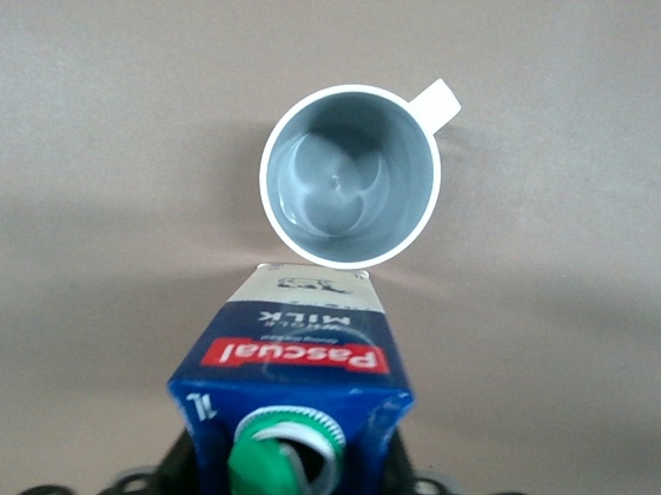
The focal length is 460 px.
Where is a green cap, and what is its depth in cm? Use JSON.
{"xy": [266, 483], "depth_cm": 11.1}
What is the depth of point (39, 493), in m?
0.105
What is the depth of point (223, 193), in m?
0.296
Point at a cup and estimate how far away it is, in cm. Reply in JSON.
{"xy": [350, 176], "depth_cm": 29.5}
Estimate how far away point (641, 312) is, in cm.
32.3
